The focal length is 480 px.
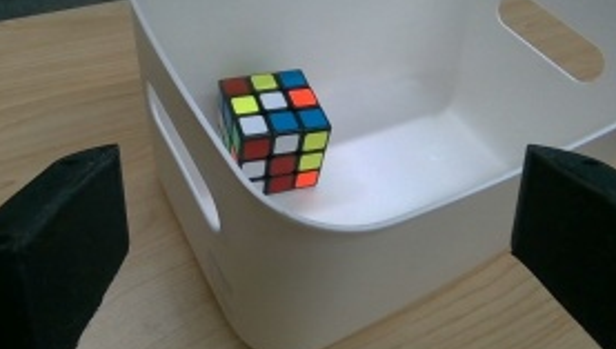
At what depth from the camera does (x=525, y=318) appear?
12.11 inches

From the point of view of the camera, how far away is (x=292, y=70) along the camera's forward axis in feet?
1.116

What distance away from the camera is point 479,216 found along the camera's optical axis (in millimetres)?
193

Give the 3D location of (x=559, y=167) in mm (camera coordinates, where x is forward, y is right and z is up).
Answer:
(87, 43, 1)

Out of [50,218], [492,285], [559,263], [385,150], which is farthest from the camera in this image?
[385,150]

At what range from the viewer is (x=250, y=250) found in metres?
0.172

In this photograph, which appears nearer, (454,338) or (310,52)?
(454,338)

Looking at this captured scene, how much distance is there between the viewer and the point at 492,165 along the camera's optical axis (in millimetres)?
376

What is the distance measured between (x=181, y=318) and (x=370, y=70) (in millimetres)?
235

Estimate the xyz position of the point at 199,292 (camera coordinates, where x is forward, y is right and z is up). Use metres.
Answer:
(0.278, -0.063, -0.068)

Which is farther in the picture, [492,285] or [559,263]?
[492,285]

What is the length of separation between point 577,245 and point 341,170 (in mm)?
266

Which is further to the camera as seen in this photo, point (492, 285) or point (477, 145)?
point (477, 145)

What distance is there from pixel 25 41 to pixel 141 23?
25.7 centimetres

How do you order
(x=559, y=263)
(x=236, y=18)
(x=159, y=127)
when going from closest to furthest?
(x=559, y=263), (x=159, y=127), (x=236, y=18)

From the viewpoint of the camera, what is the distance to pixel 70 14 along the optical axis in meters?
0.409

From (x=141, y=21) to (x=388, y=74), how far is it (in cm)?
24.9

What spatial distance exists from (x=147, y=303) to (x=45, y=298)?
0.705 ft

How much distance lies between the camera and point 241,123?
0.277 metres

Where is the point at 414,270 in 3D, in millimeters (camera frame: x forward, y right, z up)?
(215, 45, -41)

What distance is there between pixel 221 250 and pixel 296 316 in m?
0.042

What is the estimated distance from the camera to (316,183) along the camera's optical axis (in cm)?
33.1

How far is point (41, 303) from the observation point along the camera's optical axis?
0.217 feet
